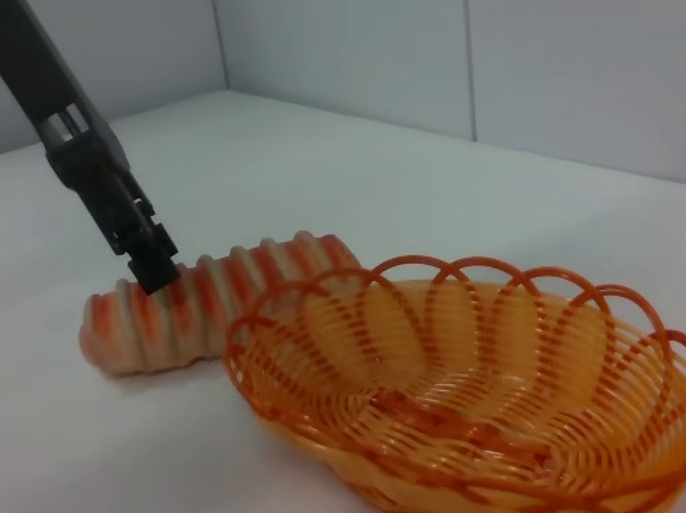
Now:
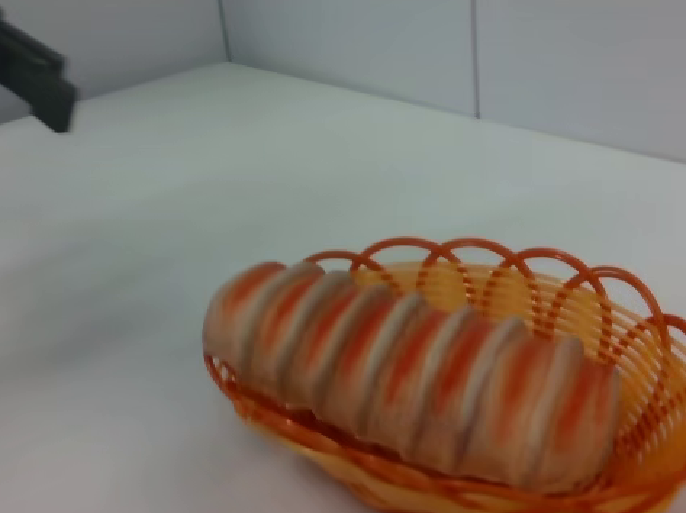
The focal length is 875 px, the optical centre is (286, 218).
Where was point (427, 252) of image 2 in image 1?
[436, 271]
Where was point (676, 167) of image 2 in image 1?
[670, 189]
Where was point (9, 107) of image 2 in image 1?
[16, 130]
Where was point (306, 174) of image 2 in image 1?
[308, 196]
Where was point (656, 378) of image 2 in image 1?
[658, 392]
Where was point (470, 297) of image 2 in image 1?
[478, 315]
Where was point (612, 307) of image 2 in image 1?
[616, 324]
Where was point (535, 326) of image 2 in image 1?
[542, 343]
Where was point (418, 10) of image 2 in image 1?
[416, 38]
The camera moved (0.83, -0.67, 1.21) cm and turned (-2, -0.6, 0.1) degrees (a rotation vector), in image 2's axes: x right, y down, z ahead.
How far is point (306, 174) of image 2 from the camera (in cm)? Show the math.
Same point in image 1: (308, 196)
Lens distortion: small
Corrected for the turn = (308, 196) rotated by (2, 0.6, -0.1) degrees = (317, 165)
Shift in x = 317 - 306 = 11 px
Pixels from centre = 317 - 286 = 31 px
Depth = (focal length · move right - pixels from centre · move ahead) / shift = (875 · 0.83 - 31 · 1.21) / 11 = (726.25 - 37.51) / 11 = 688.74 / 11 = 62.6 cm
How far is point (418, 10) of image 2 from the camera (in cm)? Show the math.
Same point in image 1: (416, 38)
Lens distortion: small
Corrected for the turn = (416, 38) rotated by (2, 0.6, -0.1) degrees = (426, 5)
Shift in x = 426 - 418 = 8 px, too small to triangulate
Estimated depth ≈ 70.1 cm
